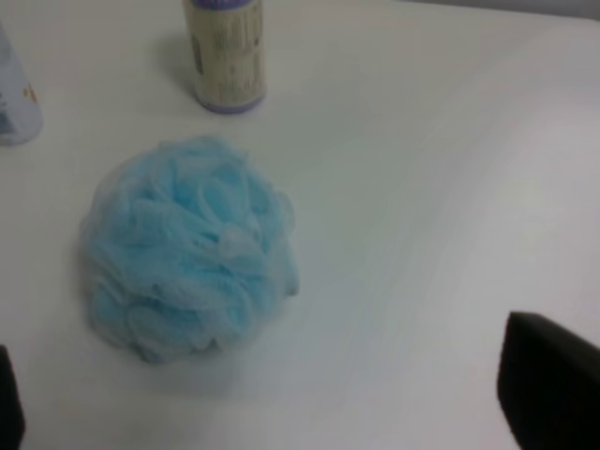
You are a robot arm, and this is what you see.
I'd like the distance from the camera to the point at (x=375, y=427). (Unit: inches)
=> 14.2
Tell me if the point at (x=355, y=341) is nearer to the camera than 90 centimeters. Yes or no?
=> Yes.
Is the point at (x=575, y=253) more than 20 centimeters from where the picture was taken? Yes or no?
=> Yes.
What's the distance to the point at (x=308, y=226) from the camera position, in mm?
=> 447
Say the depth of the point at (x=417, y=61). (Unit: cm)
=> 56.8
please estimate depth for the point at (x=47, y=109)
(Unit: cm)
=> 51.0
